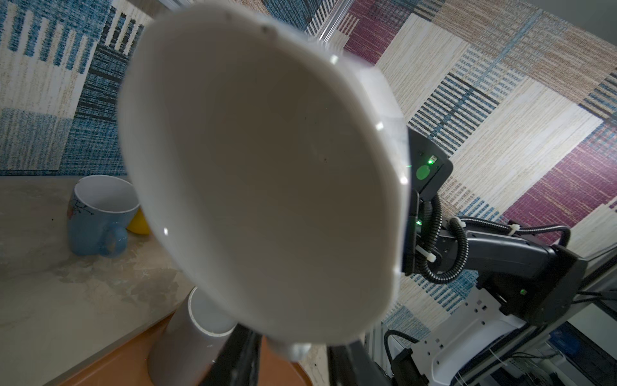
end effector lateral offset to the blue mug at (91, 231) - left by 29.5 cm
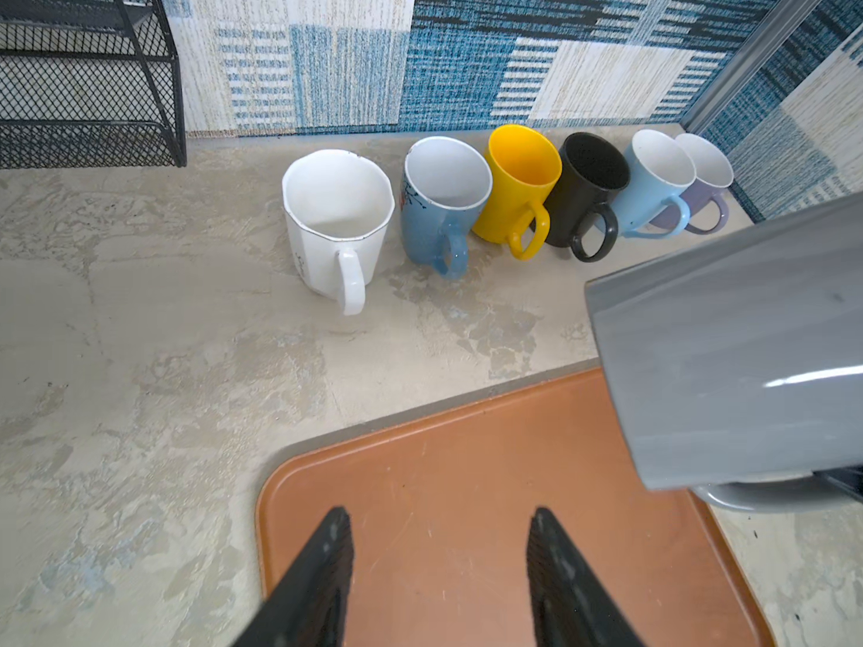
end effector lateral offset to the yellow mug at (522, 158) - right by 9.2 cm
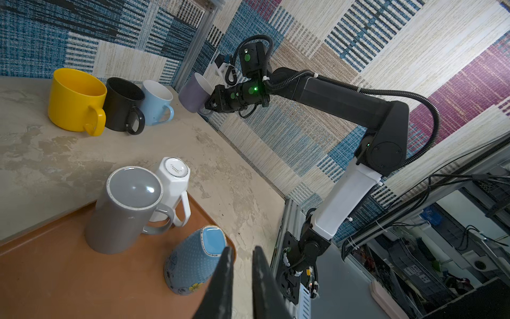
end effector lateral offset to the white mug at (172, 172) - left by 12.9 cm
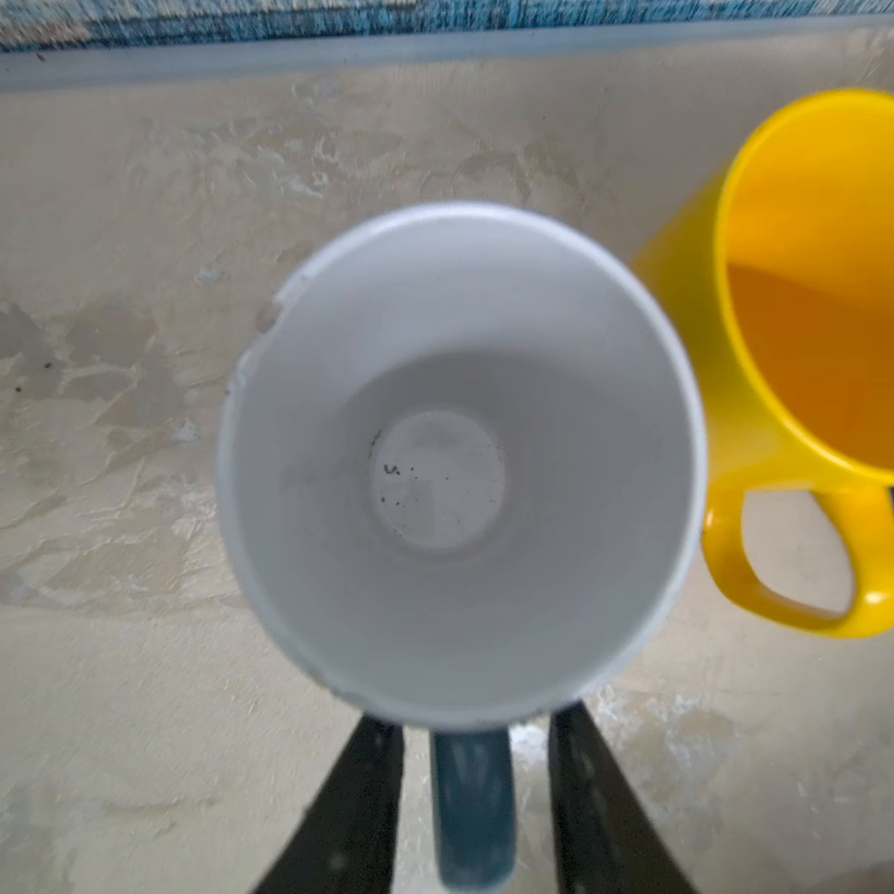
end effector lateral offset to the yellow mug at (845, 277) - right by 10.5 cm
